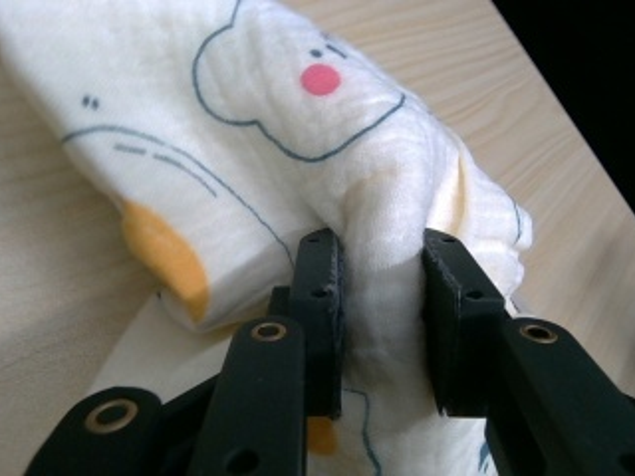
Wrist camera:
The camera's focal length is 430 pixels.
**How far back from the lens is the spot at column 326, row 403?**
~7.8 centimeters.

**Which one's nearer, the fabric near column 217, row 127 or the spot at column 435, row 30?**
The fabric near column 217, row 127.

